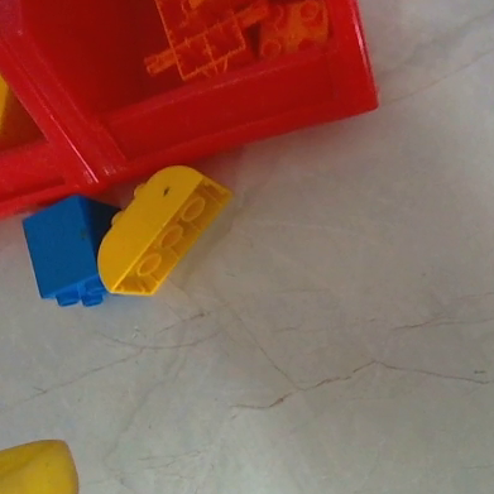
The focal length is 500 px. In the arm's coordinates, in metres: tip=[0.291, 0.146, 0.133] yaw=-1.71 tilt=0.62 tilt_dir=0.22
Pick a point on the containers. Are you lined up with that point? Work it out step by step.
Containers: pixel (230, 106)
Going straight down, the gripper lands at: (388, 394)
Offset right in the image ~ -0.052 m
Offset up in the image ~ 0.113 m
Image right, in the arm's axes = (cos(yaw), sin(yaw)) = (cos(-1.71), sin(-1.71)) = (-0.139, -0.990)
Image up, in the arm's axes = (-sin(yaw), cos(yaw)) = (0.990, -0.139)
Move = offset right * image right + offset up * image up = -0.052 * (-0.139, -0.990) + 0.113 * (0.990, -0.139) = (0.119, 0.036) m
Target = tip + move = (0.291, 0.146) + (0.119, 0.036) = (0.410, 0.182) m
Distance to move = sqrt(0.119**2 + 0.036**2) = 0.124 m
Lined up (within 0.02 m)? 0.124 >= 0.02, so no
